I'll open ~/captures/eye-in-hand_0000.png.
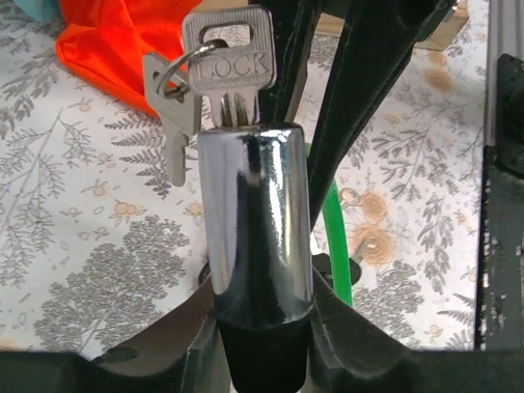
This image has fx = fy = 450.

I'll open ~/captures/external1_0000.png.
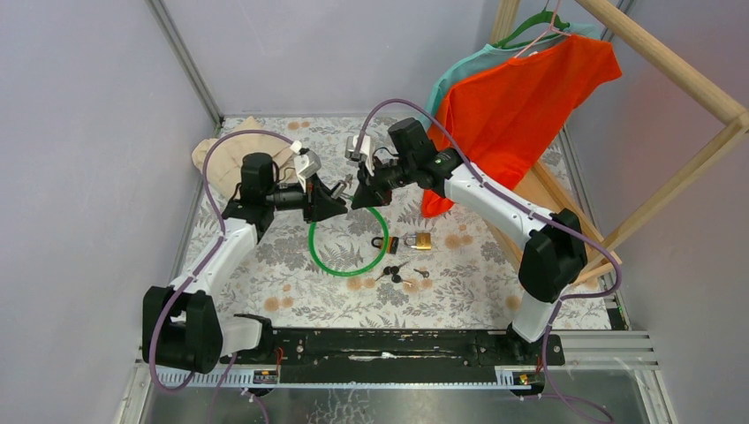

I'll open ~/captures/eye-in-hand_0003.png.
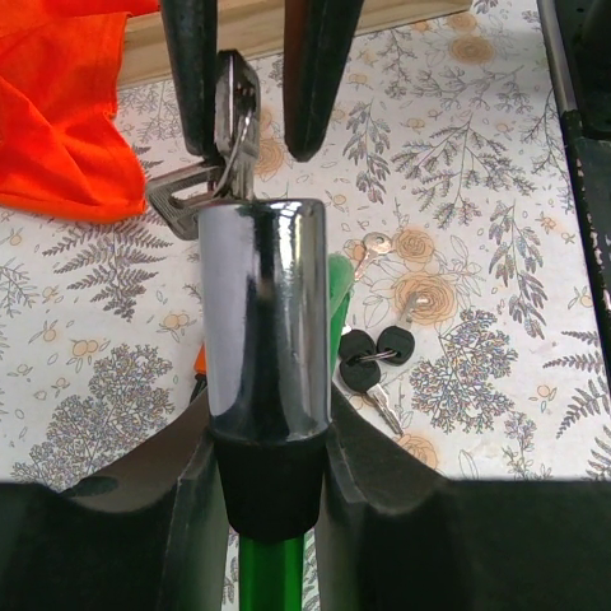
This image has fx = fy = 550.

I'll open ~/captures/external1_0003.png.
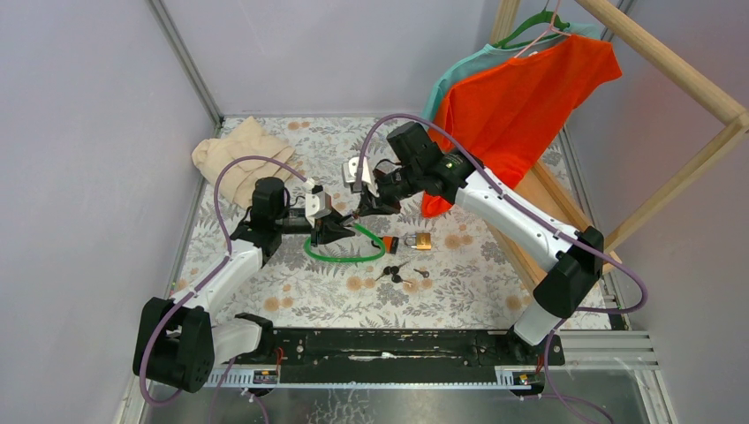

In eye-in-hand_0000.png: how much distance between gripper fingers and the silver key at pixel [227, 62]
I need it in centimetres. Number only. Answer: 7.7
